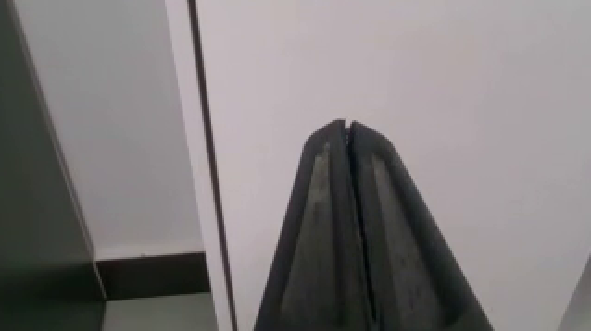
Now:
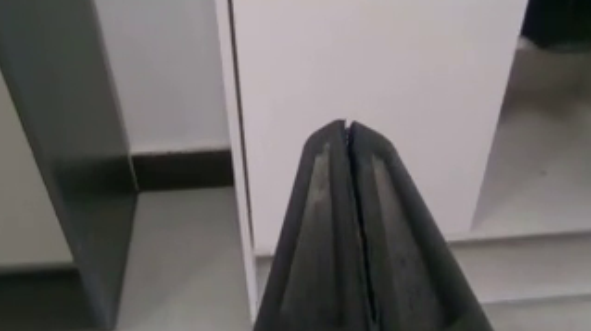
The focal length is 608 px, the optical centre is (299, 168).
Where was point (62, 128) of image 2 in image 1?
out of view
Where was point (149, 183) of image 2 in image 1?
[118, 289]
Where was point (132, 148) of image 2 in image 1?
[97, 253]
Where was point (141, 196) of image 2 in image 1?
[110, 305]
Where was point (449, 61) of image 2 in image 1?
[523, 209]
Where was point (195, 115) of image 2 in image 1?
[173, 213]
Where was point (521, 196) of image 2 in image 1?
out of view
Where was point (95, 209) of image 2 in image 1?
out of view
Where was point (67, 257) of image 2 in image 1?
out of view
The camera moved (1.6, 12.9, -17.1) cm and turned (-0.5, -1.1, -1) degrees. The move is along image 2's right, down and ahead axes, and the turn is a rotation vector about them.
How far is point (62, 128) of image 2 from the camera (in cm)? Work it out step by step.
In image 1: out of view, so can't triangulate
Depth by eye: about 66.0 cm
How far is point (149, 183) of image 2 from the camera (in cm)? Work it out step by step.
In image 1: (118, 289)
Lens distortion: small
With the camera's turn undone = (118, 289) rotated by (0.5, 1.1, 1) degrees = (129, 280)
Disparity in y = 280 - 183 = 97 px
Pixels from centre = 280 - 168 = 112 px
Depth = (focal length * move down - pixels from centre * move ahead) / disparity = (608 * 12.9 - 112 * (-17.1)) / 97 = (7843.2 - (-1915.2)) / 97 = 9758.4 / 97 = 100.6 cm
